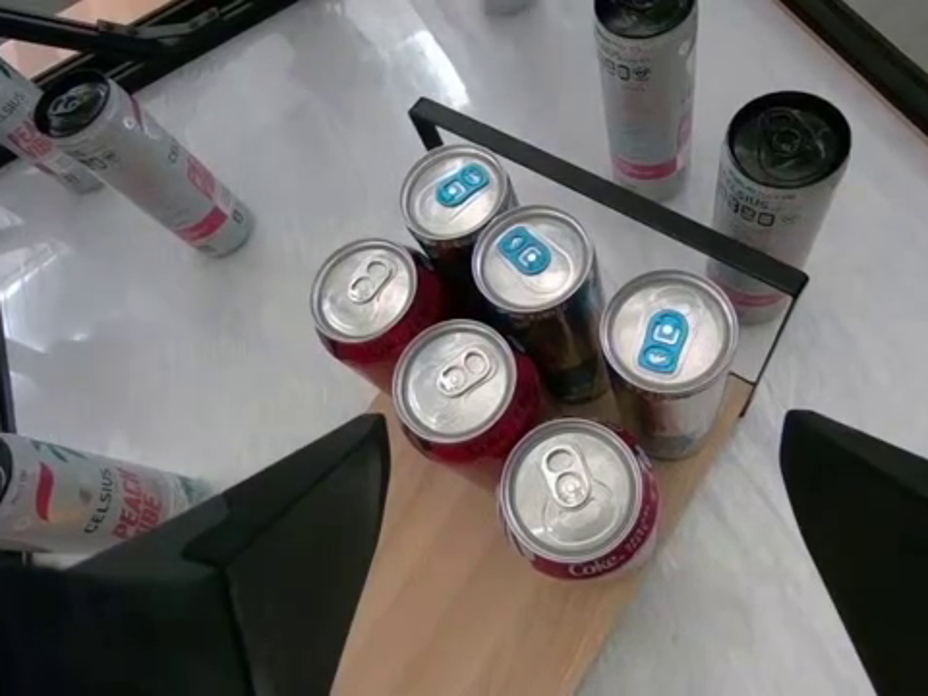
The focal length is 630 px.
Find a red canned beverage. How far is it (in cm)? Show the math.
Pixel: (577, 490)
Opposite edges: (499, 498), (658, 498)
Size in pixels = 658 - 499 = 159 px
Actual size ~ 6.0 cm
Distance = focal length * actual size / size in pixels = 630 * 6.0 / 159 = 23.8 cm
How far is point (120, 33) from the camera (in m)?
0.604
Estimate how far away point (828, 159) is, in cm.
28.2
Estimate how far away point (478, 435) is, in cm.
25.4
